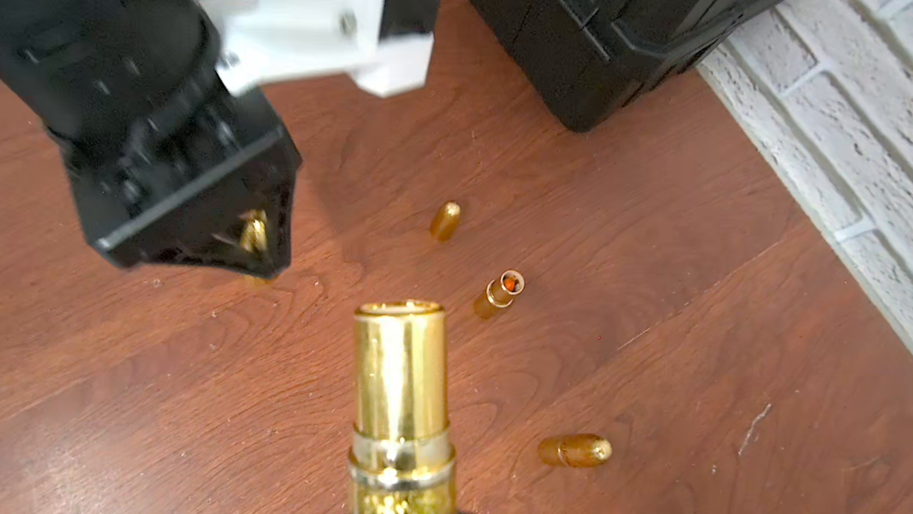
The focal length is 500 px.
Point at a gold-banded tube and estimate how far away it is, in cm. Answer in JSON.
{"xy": [404, 456], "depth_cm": 8.0}
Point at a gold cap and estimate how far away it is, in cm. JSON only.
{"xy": [399, 333], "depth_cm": 8.1}
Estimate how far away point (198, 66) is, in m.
0.15
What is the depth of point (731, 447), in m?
0.38
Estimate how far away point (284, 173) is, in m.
0.17
